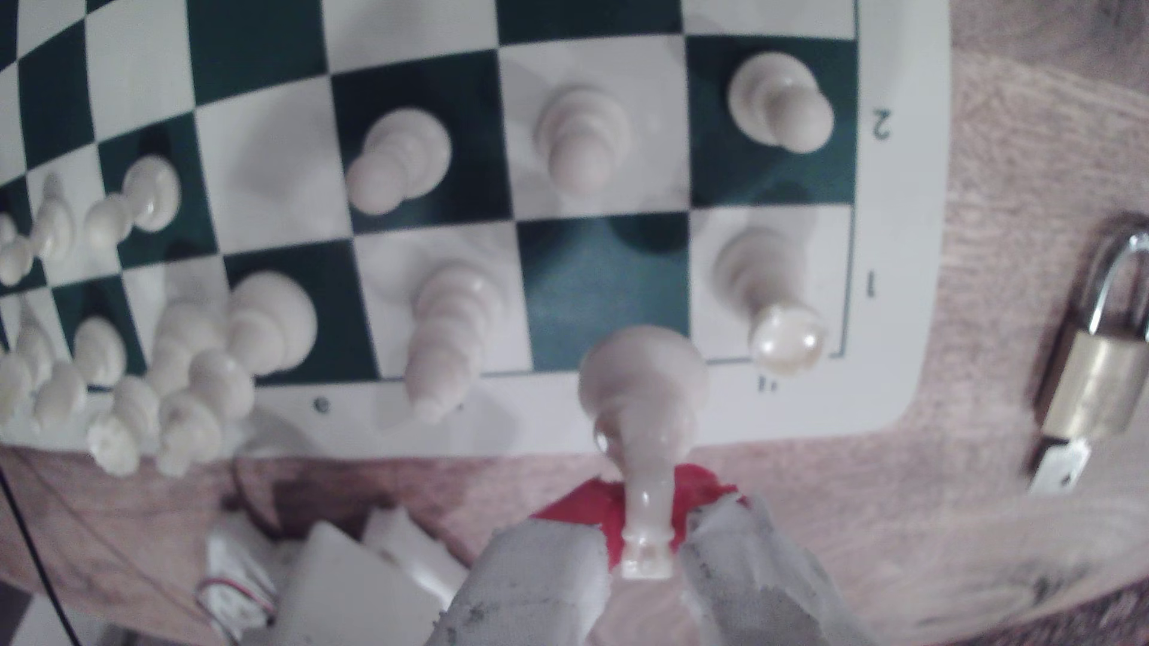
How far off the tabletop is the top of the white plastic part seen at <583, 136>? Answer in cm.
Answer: 2.9 cm
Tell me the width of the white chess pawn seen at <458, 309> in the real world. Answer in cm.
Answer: 1.5 cm
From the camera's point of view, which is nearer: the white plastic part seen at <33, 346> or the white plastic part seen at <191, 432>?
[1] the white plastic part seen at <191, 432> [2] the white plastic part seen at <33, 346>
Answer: 1
